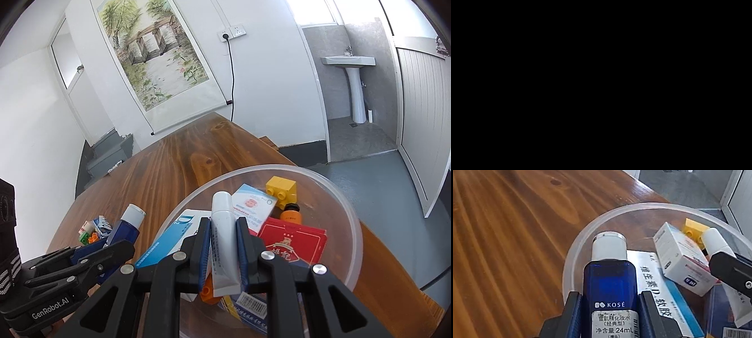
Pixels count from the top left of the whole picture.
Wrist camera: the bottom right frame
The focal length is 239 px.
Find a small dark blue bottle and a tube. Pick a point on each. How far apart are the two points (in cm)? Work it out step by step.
Small dark blue bottle: at (610, 289), depth ≈ 11.4 cm
Tube: at (716, 242), depth ≈ 16.9 cm
Offset in the image plane ≈ 8.5 cm
Depth offset = 16.9 - 11.4 = 5.5 cm
Total distance = √(offset in the image plane² + depth offset²) = √(8.5² + 5.5²) = 10.1 cm
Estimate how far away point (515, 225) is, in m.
0.279
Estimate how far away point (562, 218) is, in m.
0.298
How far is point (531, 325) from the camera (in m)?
0.191
